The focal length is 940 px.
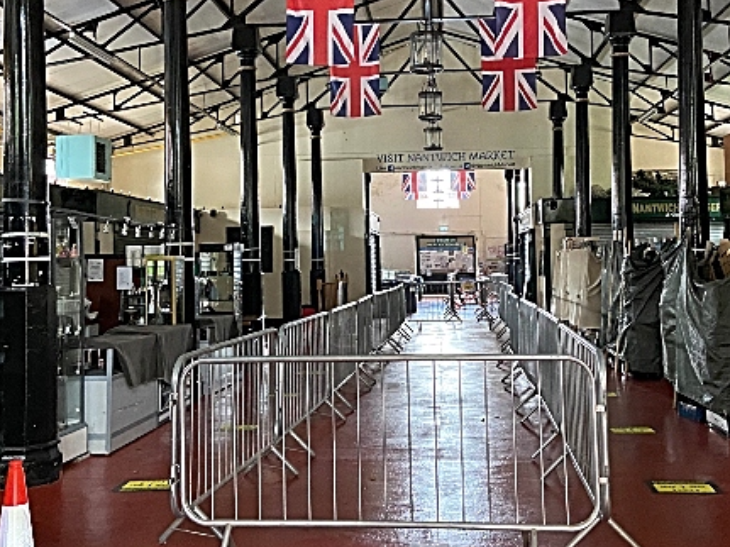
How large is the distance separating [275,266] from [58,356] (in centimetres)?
2345

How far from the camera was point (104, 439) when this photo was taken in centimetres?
901

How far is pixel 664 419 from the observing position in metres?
10.5

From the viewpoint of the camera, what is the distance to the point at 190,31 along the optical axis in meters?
20.7

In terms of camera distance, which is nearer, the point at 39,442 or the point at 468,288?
the point at 39,442

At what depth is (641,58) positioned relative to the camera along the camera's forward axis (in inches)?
1024

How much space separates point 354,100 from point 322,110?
1452 centimetres

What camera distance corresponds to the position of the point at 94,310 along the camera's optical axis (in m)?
12.4

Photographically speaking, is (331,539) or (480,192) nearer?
(331,539)

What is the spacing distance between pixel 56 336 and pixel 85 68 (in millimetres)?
14911

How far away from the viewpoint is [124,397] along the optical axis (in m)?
9.42

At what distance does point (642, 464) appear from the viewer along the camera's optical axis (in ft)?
27.1

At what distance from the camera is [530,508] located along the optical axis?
270 inches

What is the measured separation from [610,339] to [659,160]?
1775cm

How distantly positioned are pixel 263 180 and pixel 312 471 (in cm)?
2458

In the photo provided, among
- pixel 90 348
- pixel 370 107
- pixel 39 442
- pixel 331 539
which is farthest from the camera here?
pixel 370 107

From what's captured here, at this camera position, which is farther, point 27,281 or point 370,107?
point 370,107

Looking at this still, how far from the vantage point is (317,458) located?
8592 millimetres

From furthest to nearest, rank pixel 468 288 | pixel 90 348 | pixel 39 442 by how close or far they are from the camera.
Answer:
pixel 468 288, pixel 90 348, pixel 39 442

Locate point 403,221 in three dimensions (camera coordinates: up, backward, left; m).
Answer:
(2.54, -45.40, -1.88)

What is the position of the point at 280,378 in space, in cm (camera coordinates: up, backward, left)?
(-83, -749, 67)

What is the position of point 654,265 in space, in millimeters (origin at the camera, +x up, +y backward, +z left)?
(123, -13508, -4156)

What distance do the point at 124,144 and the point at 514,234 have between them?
47.7ft
